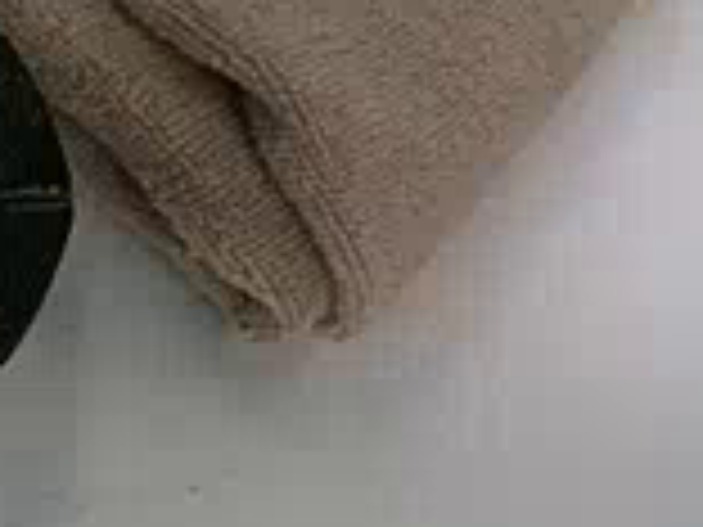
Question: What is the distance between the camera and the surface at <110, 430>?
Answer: 20.0 cm

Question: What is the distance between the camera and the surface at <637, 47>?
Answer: 28.9 cm

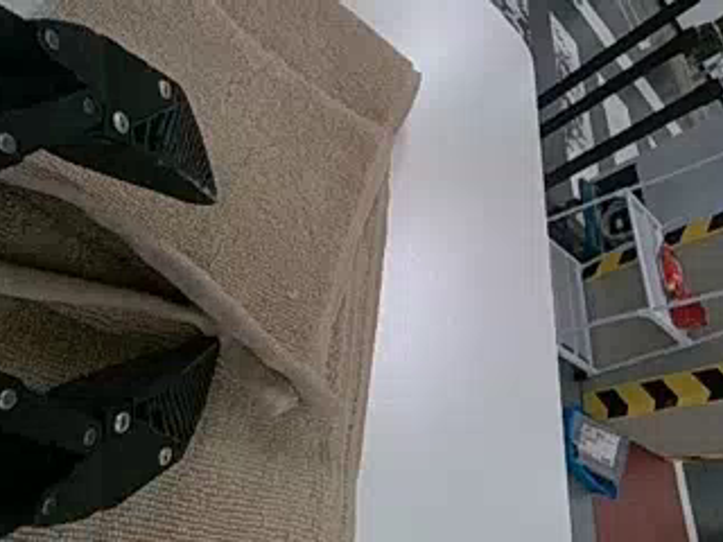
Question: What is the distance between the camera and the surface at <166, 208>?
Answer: 21.2 cm

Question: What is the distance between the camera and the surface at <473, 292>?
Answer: 34.8 cm

